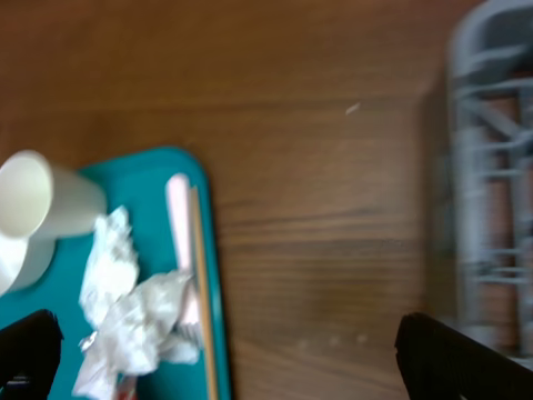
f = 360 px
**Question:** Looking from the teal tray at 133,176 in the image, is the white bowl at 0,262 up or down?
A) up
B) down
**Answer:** B

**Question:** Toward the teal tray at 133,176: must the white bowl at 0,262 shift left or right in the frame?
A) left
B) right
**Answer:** B

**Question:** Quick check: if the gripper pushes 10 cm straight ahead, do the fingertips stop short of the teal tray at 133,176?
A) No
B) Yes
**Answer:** B

